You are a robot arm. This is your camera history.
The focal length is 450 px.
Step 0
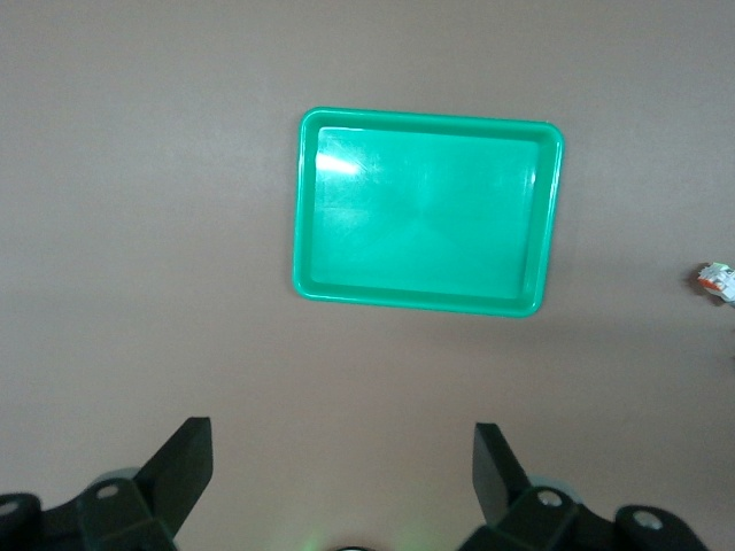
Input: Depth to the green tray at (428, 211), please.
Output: ~60.3 cm
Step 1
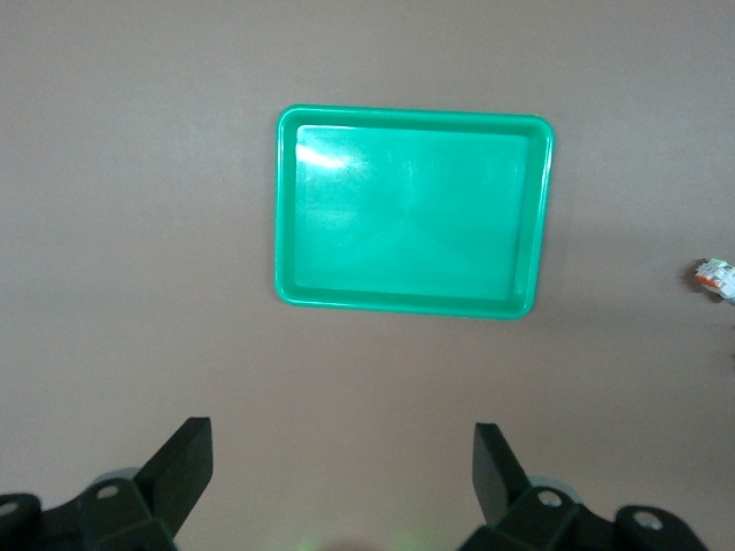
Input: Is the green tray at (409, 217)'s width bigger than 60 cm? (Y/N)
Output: N
